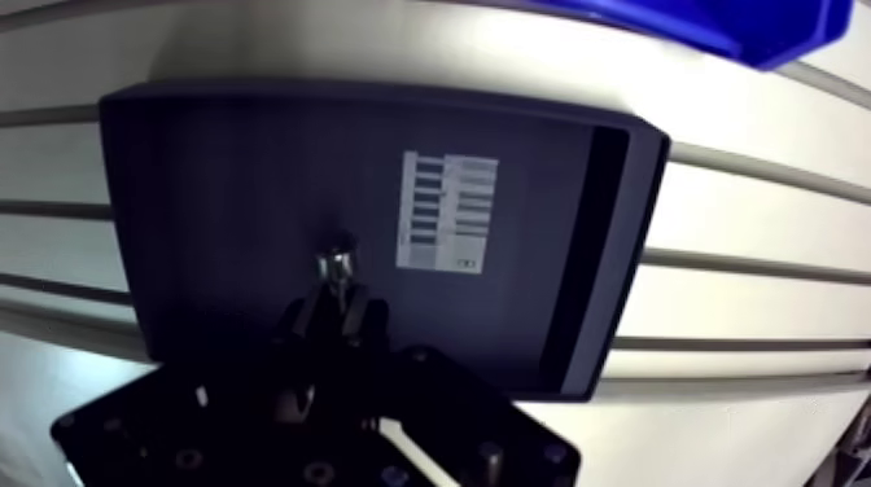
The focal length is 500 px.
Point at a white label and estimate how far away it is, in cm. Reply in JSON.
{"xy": [449, 183], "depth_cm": 19.1}
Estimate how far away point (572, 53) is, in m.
0.171
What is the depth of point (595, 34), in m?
0.167
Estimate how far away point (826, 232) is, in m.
0.203
